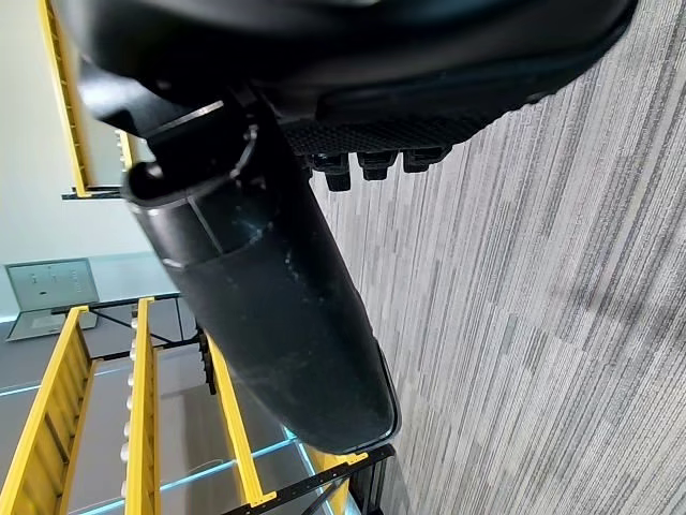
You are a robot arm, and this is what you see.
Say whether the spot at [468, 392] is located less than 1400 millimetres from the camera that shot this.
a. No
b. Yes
b
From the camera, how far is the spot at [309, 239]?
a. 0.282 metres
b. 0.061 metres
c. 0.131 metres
b
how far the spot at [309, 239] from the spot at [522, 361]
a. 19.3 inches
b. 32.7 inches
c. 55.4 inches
b
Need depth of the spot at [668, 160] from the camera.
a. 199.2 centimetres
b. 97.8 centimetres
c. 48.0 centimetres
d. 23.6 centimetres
c
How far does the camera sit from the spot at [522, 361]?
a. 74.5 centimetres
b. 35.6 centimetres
a
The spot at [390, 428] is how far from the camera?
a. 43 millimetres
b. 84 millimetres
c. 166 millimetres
b
